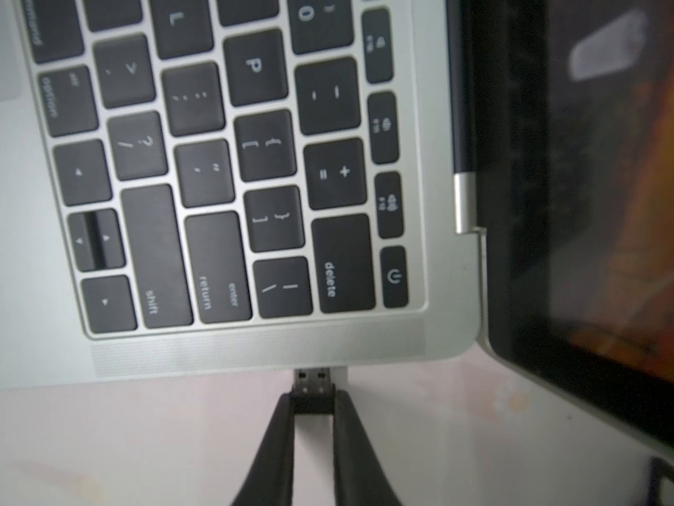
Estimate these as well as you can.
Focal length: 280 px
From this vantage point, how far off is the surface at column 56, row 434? ~0.100 meters
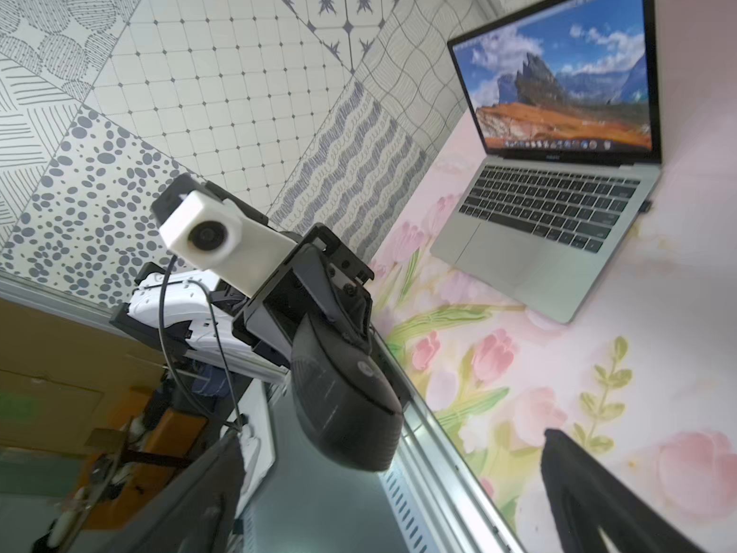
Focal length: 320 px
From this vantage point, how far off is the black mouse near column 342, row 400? ~0.134 meters
